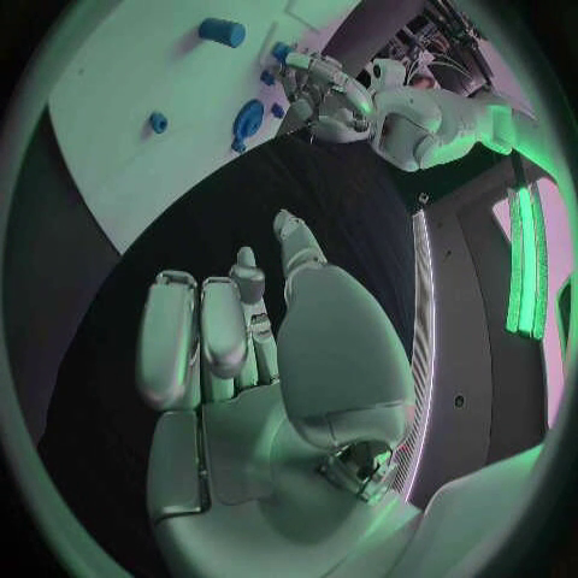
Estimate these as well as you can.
Measured from the camera, pixel (x=403, y=252) sits behind pixel (x=295, y=140) by 42 cm.
Measured from the camera, pixel (x=423, y=252) sits behind pixel (x=190, y=131) by 152 cm.
Measured from the camera, pixel (x=416, y=242) sits behind pixel (x=408, y=336) by 63 cm.
Relative to the camera, pixel (x=328, y=169) sits at a depth of 107 cm.
The segment joining pixel (x=416, y=242) and pixel (x=423, y=252) has a length of 15 cm.
